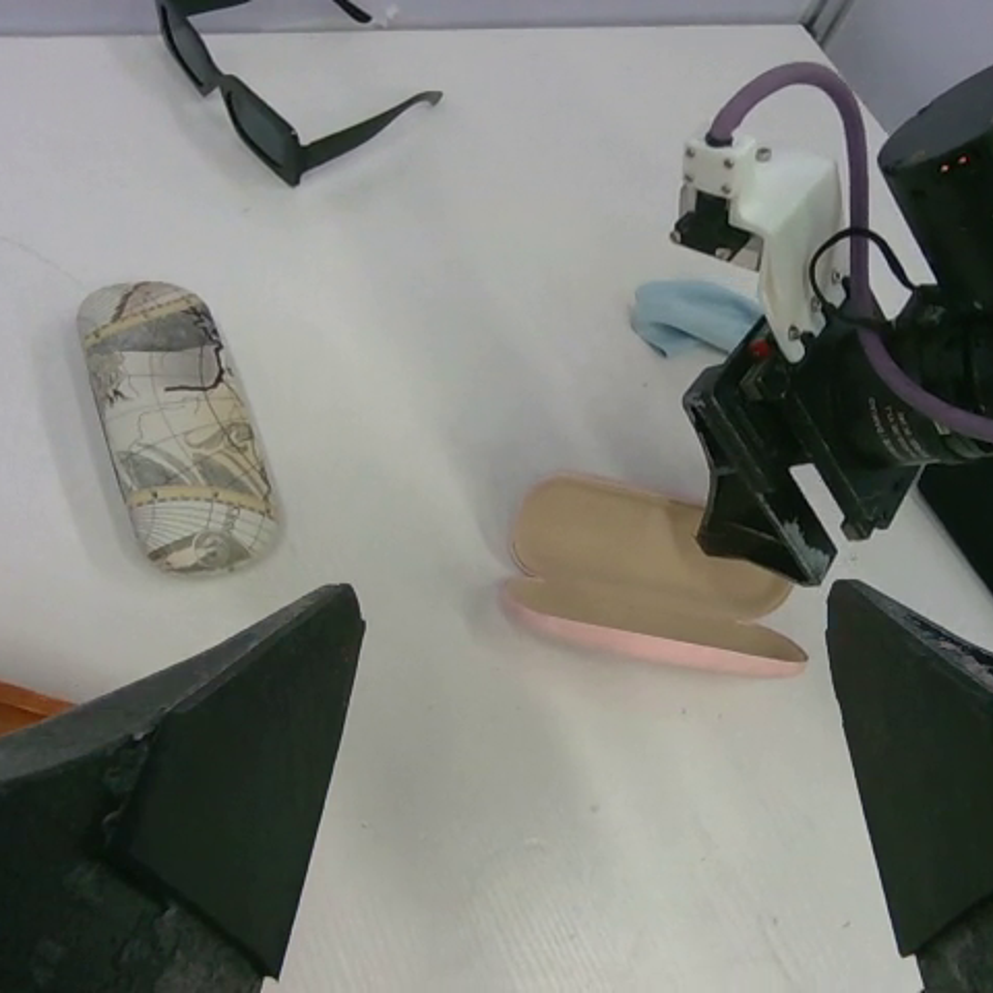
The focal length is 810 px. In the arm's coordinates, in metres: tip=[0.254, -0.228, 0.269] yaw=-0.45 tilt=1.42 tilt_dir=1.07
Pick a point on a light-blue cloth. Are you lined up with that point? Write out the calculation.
Light-blue cloth: pixel (679, 315)
Where the gripper would land if lowered straight down: (417, 817)
Gap right in the image ≈ 0.136 m
Gap up in the image ≈ 0.317 m
Image right, in the arm's axes = (cos(yaw), sin(yaw)) = (cos(-0.45), sin(-0.45)) = (0.900, -0.435)
Image up, in the arm's axes = (-sin(yaw), cos(yaw)) = (0.435, 0.900)
Move = gap right · image right + gap up · image up = 0.136 · (0.900, -0.435) + 0.317 · (0.435, 0.900) = (0.260, 0.226) m
Target = tip + move = (0.254, -0.228) + (0.260, 0.226) = (0.514, -0.002) m
Length of the move = √(0.260² + 0.226²) = 0.344 m
Lined up (within 0.02 m)? 0.344 ≥ 0.02, so no
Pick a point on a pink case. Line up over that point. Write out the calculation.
Pink case: pixel (619, 578)
Where the gripper would land if lowered straight down: (417, 817)
Gap right in the image ≈ 0.095 m
Gap up in the image ≈ 0.127 m
Image right, in the arm's axes = (cos(yaw), sin(yaw)) = (cos(-0.45), sin(-0.45)) = (0.900, -0.435)
Image up, in the arm's axes = (-sin(yaw), cos(yaw)) = (0.435, 0.900)
Move = gap right · image right + gap up · image up = 0.095 · (0.900, -0.435) + 0.127 · (0.435, 0.900) = (0.141, 0.073) m
Target = tip + move = (0.254, -0.228) + (0.141, 0.073) = (0.395, -0.155) m
Length of the move = √(0.141² + 0.073²) = 0.159 m
Already lined up (within 0.02 m)? 0.159 ≥ 0.02, so no
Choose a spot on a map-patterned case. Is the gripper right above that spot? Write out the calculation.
Map-patterned case: pixel (187, 456)
Where the gripper would land if lowered straight down: (417, 817)
Gap right in the image ≈ -0.123 m
Gap up in the image ≈ 0.142 m
Image right, in the arm's axes = (cos(yaw), sin(yaw)) = (cos(-0.45), sin(-0.45)) = (0.900, -0.435)
Image up, in the arm's axes = (-sin(yaw), cos(yaw)) = (0.435, 0.900)
Move = gap right · image right + gap up · image up = -0.123 · (0.900, -0.435) + 0.142 · (0.435, 0.900) = (-0.049, 0.181) m
Target = tip + move = (0.254, -0.228) + (-0.049, 0.181) = (0.205, -0.047) m
Length of the move = √((-0.049)² + 0.181²) = 0.188 m
Lined up (within 0.02 m)? 0.188 ≥ 0.02, so no
